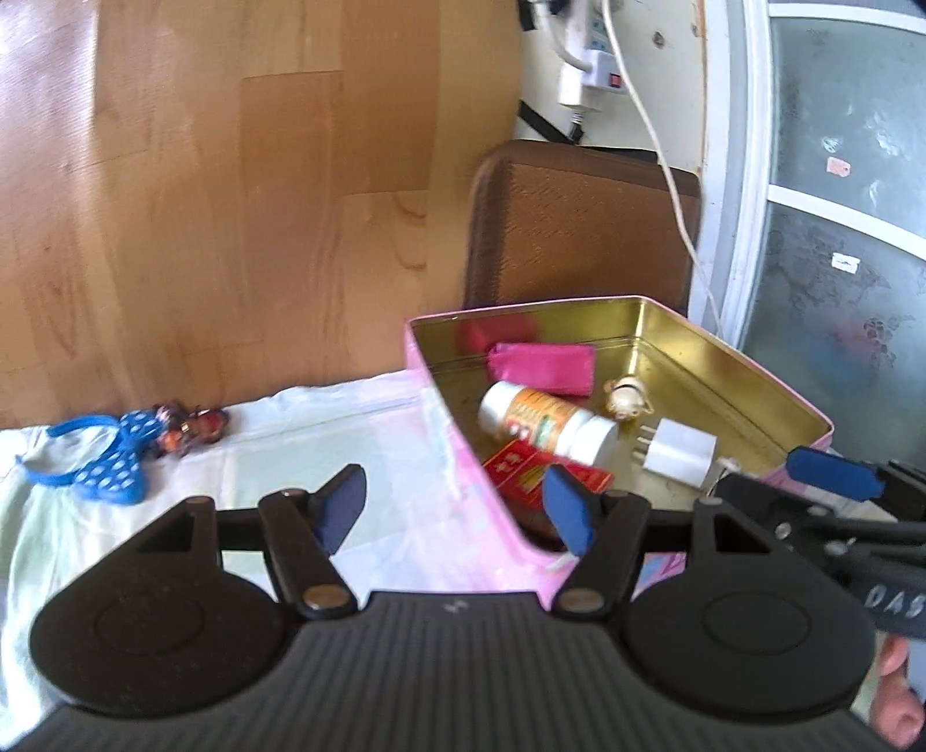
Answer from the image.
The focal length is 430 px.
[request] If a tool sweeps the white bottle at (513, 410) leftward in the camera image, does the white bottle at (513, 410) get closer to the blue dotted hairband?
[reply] yes
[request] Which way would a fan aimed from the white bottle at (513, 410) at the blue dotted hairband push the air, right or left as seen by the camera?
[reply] left
